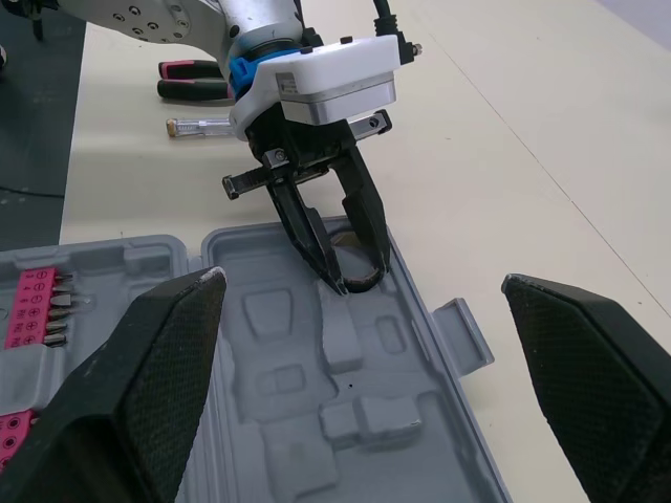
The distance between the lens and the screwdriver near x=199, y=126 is 326mm.
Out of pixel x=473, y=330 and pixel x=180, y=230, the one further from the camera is pixel x=180, y=230.
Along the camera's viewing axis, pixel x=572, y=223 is 336mm out.
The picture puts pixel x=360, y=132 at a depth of 236mm.
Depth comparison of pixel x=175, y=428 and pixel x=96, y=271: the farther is pixel x=96, y=271.
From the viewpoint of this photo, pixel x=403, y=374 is 217mm away.
